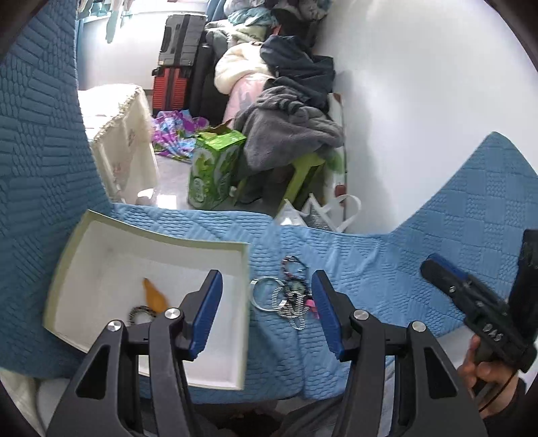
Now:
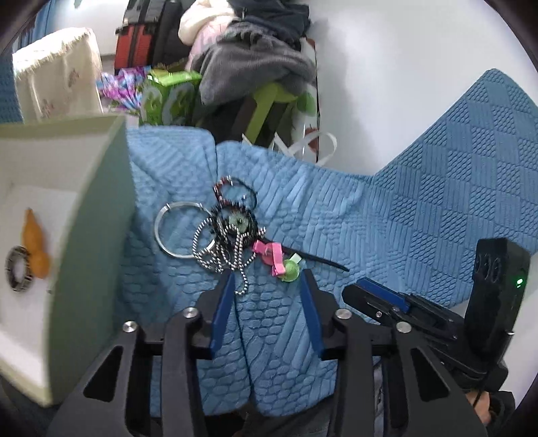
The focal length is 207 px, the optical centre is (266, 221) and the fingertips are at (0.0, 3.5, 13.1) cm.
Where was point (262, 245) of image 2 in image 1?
[312, 301]
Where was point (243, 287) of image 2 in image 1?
[301, 325]
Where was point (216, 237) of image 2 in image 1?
[286, 298]
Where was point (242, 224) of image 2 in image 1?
[301, 290]
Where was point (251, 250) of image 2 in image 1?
[305, 304]
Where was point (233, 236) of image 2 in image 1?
[296, 297]
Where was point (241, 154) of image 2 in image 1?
[294, 236]
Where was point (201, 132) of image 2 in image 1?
[265, 217]
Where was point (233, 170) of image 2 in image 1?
[291, 250]
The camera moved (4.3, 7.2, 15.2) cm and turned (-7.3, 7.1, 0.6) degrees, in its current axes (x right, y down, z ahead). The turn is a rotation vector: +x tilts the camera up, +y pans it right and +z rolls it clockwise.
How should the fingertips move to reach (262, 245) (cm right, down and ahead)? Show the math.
Match in image 1: (312, 301)
Lens distortion: too large to triangulate
Depth by eye ≈ 21.2 cm
Right of the camera = (x - centre x) * depth / focal length = (262 - 266) * 21.2 / 207 = -0.4 cm
Down from the camera = (y - centre y) * depth / focal length = (245 - 221) * 21.2 / 207 = 2.5 cm
From the fingertips = (right, down, depth) - fingertips = (-0.4, 2.5, 21.2) - (0.0, 3.5, 13.1) = (-0.4, -1.0, 8.1) cm
Would closing now pinch that exact spot? no
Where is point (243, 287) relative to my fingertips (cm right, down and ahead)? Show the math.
Match in image 1: (301, 325)
Lens distortion: too large to triangulate
Depth by eye ≈ 19.3 cm
Right of the camera ≈ -2.3 cm
Down from the camera ≈ 6.4 cm
From the fingertips = (right, down, depth) - fingertips = (-2.3, 6.4, 19.3) - (0.0, 3.5, 13.1) = (-2.3, 2.9, 6.2) cm
Would closing now pinch that exact spot? no
